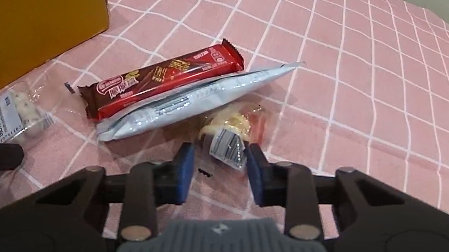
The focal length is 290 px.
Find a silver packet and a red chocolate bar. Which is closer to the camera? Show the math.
Silver packet: at (194, 101), depth ~ 15.9 cm
Red chocolate bar: at (163, 78), depth ~ 20.6 cm
Depths: 15.9 < 20.6
Answer: silver packet
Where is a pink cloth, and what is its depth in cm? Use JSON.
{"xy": [360, 53], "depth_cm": 27.3}
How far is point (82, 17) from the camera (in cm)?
22.3
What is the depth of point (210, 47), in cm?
23.4
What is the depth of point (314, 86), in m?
0.235
